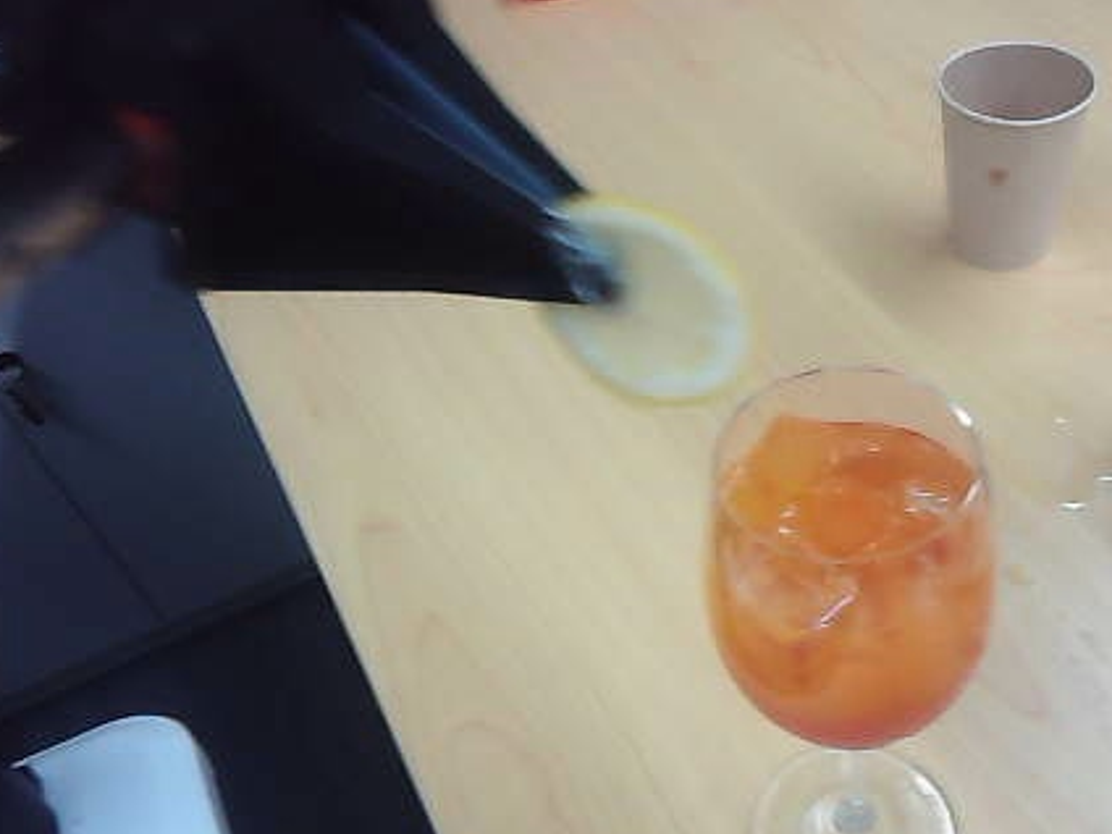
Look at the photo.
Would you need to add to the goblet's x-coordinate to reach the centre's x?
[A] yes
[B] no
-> [B]
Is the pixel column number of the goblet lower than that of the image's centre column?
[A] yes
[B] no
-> [B]
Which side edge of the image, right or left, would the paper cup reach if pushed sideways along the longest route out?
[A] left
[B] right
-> [A]
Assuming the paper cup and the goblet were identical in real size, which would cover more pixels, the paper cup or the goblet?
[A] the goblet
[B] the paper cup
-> [A]
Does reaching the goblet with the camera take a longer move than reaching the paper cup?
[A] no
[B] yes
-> [A]
